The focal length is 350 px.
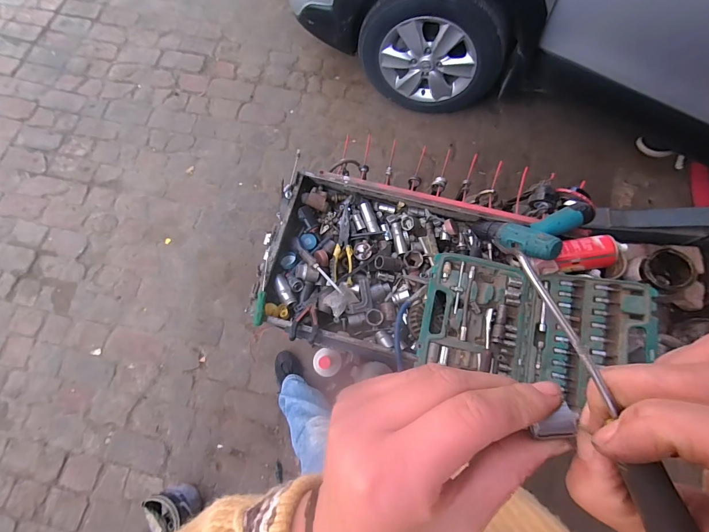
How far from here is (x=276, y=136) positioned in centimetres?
167.6

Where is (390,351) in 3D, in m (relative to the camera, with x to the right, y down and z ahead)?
(0.071, 0.165, 0.671)

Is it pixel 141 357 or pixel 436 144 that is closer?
pixel 141 357

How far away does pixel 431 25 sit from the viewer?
4.195 feet

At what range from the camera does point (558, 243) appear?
63.2 centimetres

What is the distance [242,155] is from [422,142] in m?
0.856

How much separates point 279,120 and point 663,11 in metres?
1.432

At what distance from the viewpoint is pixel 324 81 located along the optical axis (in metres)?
1.734

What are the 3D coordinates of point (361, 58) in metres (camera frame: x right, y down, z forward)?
(0.031, -0.888, 1.486)

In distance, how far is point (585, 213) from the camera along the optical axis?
27.58 inches

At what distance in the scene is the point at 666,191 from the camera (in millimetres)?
1466

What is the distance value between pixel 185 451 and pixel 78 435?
1.297 feet

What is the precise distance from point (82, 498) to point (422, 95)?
2051 millimetres

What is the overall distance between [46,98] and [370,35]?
179.1cm

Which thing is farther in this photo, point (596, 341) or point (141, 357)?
point (141, 357)

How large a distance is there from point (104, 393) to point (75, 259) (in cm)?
63.6

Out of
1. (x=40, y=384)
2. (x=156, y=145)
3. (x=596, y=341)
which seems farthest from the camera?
(x=156, y=145)

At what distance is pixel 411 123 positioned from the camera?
1.641m

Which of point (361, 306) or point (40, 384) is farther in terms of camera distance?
point (40, 384)

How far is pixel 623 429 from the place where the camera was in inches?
4.37

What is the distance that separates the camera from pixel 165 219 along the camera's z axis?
62.09 inches

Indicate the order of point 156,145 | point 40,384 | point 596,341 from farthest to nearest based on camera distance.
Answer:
point 156,145 → point 40,384 → point 596,341

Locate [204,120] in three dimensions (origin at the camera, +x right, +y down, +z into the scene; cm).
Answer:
(-74.5, -72.2, 171.9)
